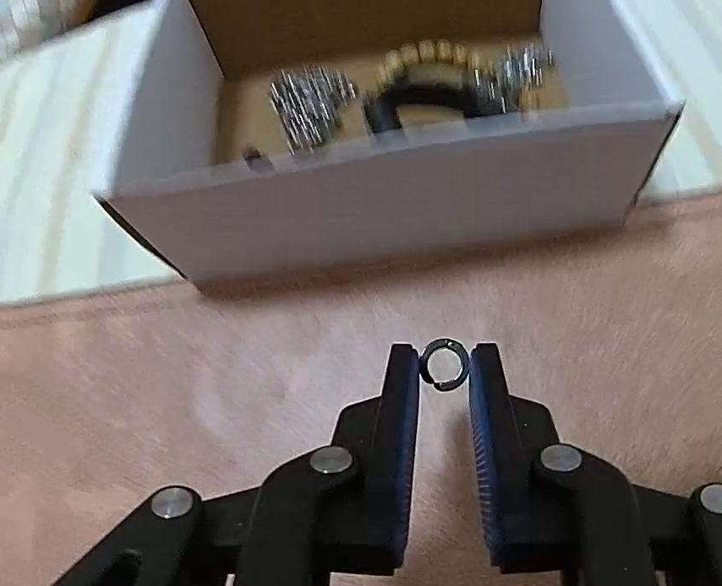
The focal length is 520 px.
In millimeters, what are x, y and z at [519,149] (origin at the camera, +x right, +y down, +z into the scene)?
(45, -41, 138)

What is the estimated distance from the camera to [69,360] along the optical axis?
0.207 m

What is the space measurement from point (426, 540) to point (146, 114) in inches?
6.94

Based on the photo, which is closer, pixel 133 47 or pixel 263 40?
pixel 263 40

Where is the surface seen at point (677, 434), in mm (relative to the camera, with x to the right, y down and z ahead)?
(109, 55, 155)

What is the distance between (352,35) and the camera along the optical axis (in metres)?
0.230

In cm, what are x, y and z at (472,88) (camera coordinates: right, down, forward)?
(4.3, -8.0, 18.8)

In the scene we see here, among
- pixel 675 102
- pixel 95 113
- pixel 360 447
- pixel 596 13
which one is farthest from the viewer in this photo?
pixel 95 113

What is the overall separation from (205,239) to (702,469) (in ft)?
0.633

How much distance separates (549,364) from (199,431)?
13.1cm

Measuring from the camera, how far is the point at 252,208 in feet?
0.512

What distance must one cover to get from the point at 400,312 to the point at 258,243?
0.057m

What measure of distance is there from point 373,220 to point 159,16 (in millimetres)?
122

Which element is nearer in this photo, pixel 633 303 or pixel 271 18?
pixel 633 303

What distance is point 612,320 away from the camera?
0.573ft

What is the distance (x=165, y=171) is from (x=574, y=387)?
16.9 centimetres

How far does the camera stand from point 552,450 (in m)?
0.077

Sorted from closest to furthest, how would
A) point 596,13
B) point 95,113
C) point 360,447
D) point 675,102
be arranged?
point 360,447
point 675,102
point 596,13
point 95,113

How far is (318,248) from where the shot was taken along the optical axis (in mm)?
184

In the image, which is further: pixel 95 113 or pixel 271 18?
pixel 95 113

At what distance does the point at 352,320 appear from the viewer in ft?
0.632

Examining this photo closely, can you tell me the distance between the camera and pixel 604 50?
0.532ft

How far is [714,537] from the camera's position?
5.2cm
